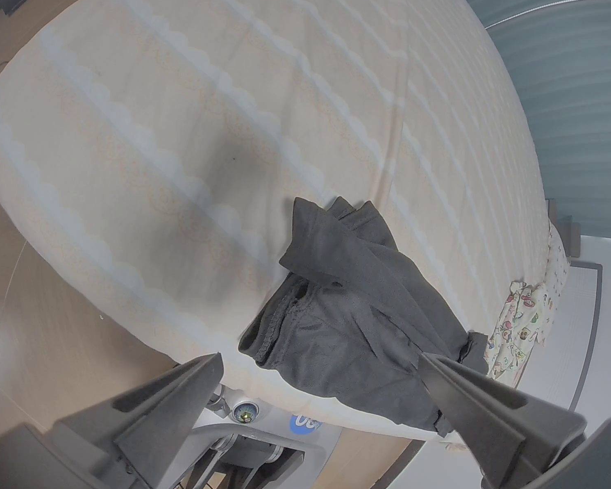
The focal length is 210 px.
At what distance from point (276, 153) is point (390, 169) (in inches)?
4.92

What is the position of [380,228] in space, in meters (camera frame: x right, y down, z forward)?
(0.068, -0.015, 0.188)

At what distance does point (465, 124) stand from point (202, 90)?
0.410m

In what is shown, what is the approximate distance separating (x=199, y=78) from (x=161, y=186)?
3.58 inches

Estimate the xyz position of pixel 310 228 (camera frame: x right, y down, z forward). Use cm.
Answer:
(0.3, -1.1, 14.6)

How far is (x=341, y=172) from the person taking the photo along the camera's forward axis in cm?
18.9

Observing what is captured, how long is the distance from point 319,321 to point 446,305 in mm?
211

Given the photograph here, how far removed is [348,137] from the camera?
0.630 ft

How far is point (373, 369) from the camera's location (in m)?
0.197

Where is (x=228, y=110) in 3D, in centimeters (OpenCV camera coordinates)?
(-6.0, -10.3, 14.4)

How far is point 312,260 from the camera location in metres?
0.150

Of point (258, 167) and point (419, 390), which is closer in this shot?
point (258, 167)

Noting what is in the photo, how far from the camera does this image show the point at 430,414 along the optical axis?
0.877 feet

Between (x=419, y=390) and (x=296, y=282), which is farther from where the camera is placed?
(x=419, y=390)

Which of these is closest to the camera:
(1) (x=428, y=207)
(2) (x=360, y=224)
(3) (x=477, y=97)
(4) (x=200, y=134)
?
(4) (x=200, y=134)

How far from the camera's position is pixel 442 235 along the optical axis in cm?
26.6

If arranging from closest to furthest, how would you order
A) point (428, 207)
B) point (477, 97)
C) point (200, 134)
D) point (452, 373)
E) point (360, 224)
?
1. point (452, 373)
2. point (200, 134)
3. point (360, 224)
4. point (428, 207)
5. point (477, 97)

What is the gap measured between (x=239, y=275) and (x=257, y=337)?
48 mm

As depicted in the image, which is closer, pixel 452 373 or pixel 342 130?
pixel 452 373

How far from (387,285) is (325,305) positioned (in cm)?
5.7

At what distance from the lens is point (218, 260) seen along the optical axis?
0.484ft

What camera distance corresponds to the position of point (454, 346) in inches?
11.32

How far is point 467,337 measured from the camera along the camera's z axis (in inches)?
12.21
